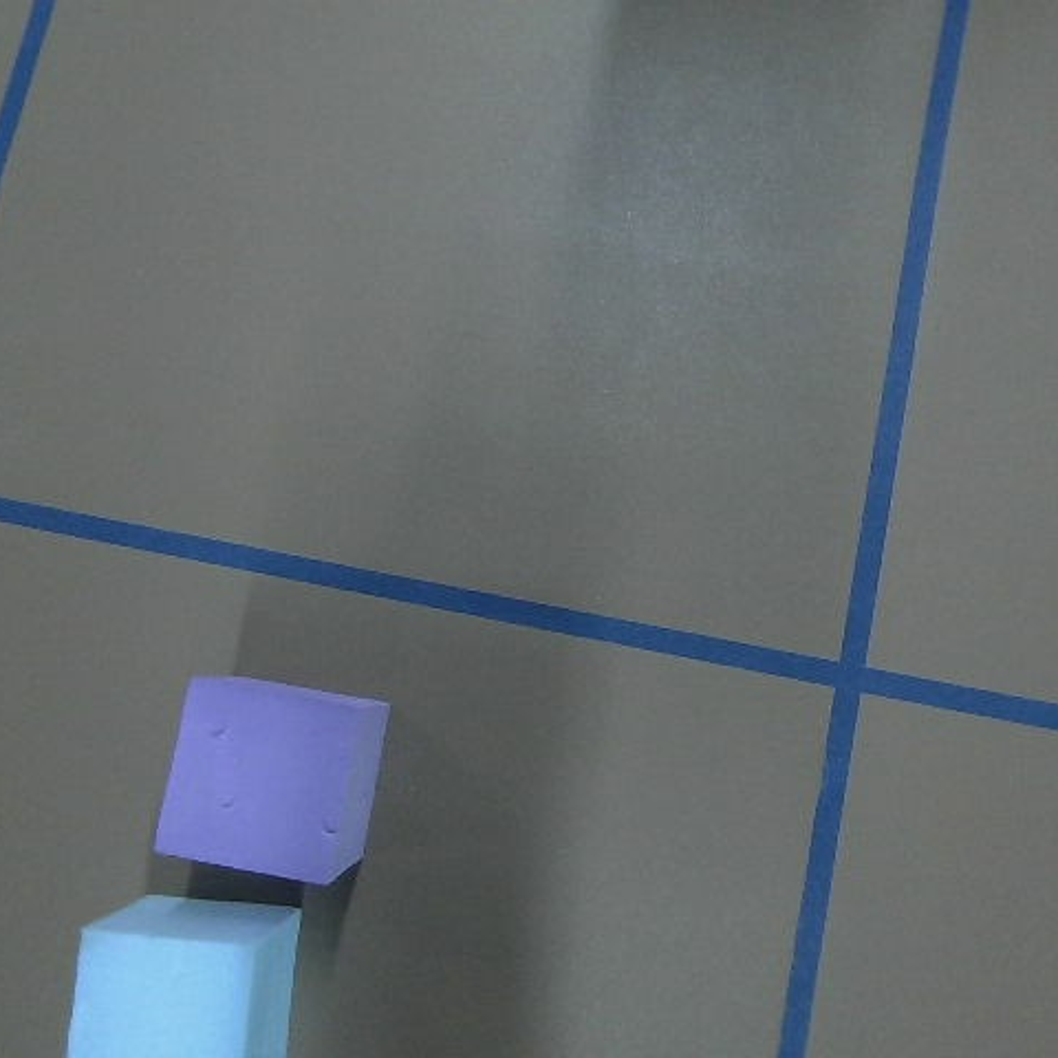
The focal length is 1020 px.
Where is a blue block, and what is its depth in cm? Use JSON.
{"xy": [181, 979], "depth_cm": 33.4}
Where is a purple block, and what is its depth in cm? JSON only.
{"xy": [274, 779], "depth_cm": 34.6}
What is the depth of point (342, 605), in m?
0.41
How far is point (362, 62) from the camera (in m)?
0.45
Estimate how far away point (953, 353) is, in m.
0.42
